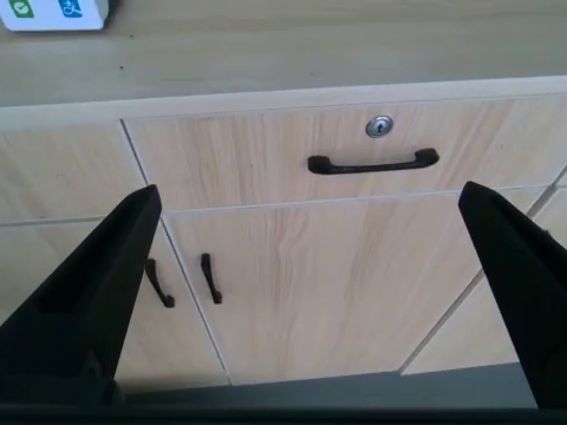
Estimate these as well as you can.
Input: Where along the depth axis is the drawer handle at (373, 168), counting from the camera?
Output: 40 cm
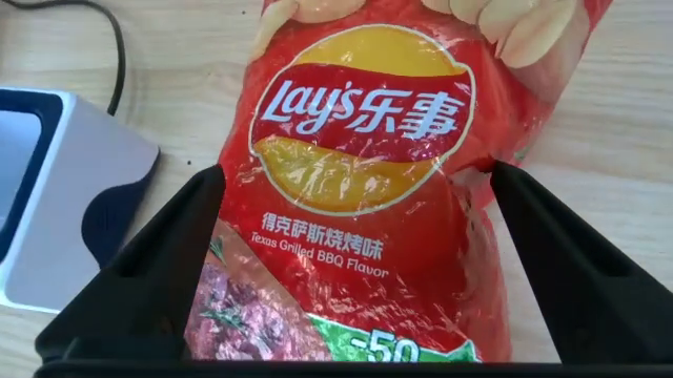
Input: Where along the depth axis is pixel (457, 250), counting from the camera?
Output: 12 cm
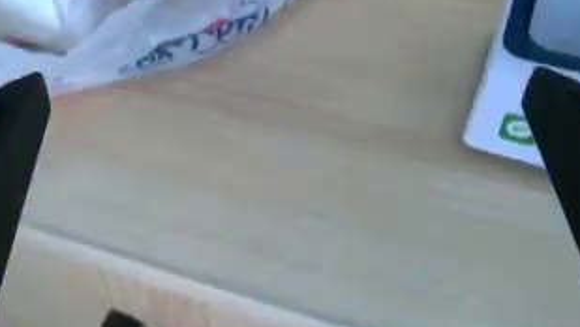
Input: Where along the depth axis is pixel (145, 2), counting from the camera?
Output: 33 cm
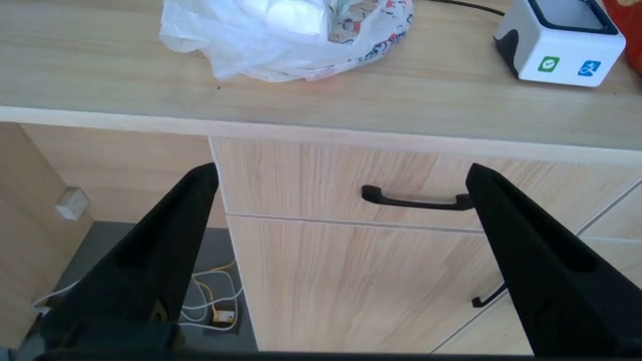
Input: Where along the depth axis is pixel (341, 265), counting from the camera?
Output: 49 cm
